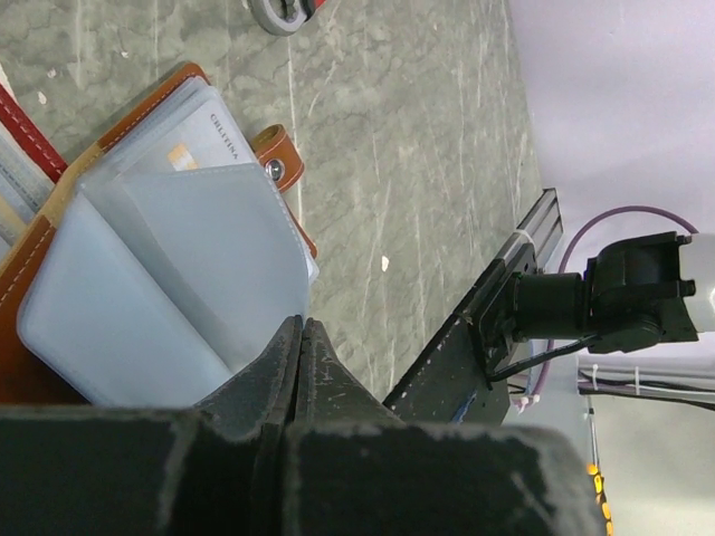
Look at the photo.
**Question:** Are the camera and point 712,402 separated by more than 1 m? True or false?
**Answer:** false

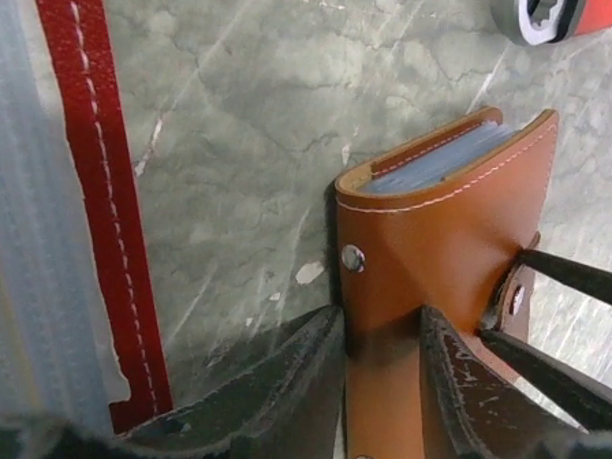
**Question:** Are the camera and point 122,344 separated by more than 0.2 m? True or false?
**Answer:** false

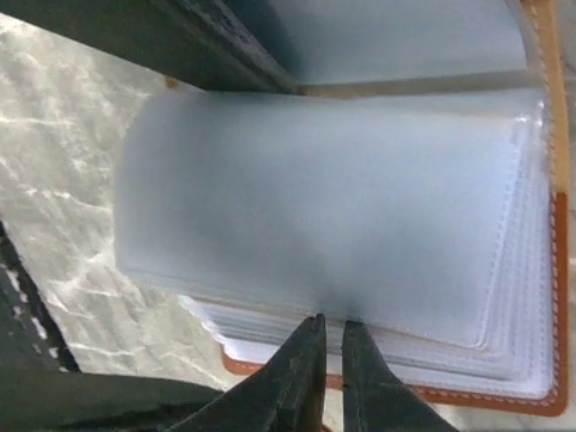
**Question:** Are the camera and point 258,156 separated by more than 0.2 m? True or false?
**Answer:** false

